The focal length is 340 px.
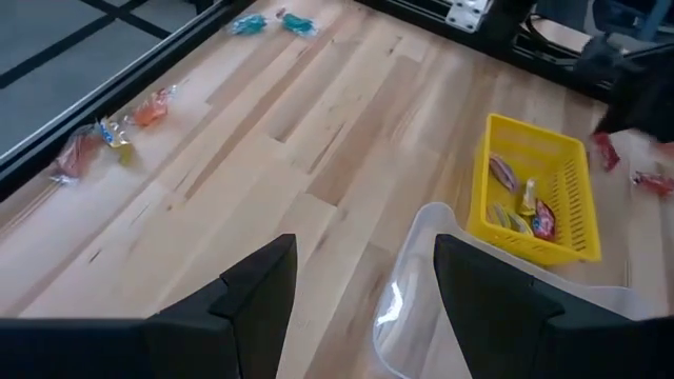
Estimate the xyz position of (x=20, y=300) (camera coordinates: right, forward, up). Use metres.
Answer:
(-0.257, 0.272, -0.087)

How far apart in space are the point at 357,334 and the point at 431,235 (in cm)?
12.9

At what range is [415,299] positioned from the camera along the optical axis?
0.32 metres

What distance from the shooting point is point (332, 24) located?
527 mm

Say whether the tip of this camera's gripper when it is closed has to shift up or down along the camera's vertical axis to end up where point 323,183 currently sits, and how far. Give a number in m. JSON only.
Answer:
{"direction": "up", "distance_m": 0.029}

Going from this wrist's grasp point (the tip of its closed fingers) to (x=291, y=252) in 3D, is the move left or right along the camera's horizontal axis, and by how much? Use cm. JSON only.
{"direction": "left", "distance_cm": 2.3}

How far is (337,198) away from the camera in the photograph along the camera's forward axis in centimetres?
36.5

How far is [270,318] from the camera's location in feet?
0.26

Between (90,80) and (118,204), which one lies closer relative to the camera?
(118,204)

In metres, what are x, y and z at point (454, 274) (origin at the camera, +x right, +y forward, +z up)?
(0.031, 0.091, -0.022)

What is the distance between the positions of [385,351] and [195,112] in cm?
32.9

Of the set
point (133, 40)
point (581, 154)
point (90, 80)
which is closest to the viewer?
point (581, 154)

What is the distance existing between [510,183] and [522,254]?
10.3 cm

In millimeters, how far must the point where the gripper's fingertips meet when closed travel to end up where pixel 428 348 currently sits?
231

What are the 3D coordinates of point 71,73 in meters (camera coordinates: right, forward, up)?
(-1.198, 1.508, 0.534)

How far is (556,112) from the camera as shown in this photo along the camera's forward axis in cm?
49.4

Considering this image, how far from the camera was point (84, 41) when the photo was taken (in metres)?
1.62

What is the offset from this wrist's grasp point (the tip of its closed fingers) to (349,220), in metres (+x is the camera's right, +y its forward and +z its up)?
(0.000, 0.244, -0.010)

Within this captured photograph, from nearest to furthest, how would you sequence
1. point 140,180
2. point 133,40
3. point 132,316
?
point 132,316
point 140,180
point 133,40

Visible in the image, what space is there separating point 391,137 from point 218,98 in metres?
0.22

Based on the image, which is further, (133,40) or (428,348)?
(133,40)

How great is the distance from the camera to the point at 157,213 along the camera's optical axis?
0.33 m

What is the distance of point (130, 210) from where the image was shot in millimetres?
325

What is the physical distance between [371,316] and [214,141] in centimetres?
24.9

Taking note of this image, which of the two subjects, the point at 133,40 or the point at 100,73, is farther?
the point at 133,40

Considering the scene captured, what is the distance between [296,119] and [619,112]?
382 millimetres

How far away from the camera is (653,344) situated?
1.61 inches
